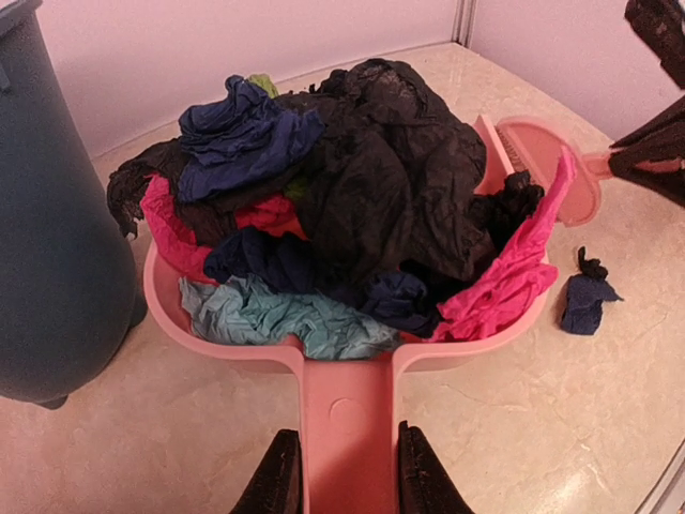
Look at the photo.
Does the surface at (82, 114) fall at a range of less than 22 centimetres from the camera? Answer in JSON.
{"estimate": false}
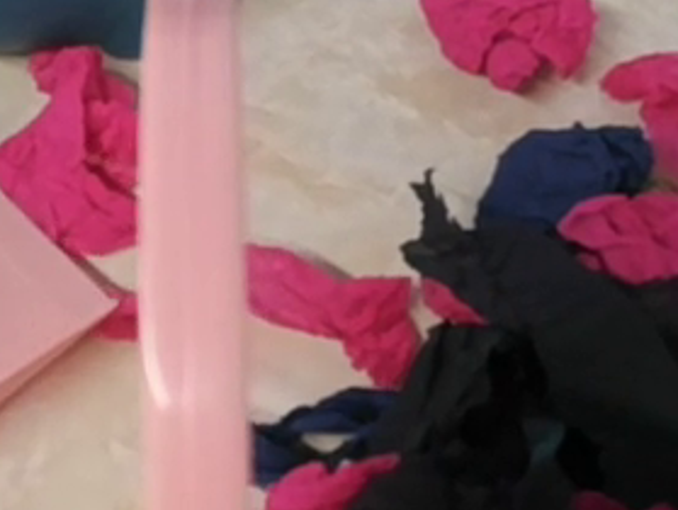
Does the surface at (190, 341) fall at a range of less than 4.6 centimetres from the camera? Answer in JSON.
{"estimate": false}
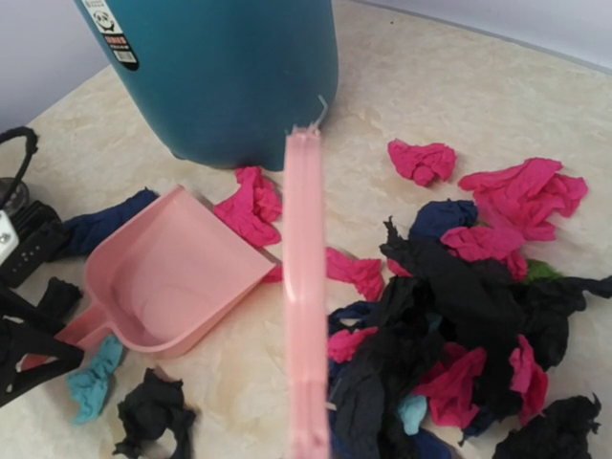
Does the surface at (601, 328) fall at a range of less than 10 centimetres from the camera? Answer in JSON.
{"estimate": false}
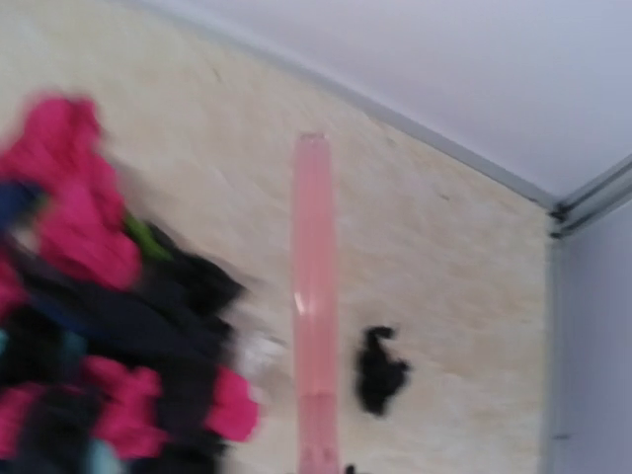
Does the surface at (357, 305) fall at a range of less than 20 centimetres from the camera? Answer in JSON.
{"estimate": false}
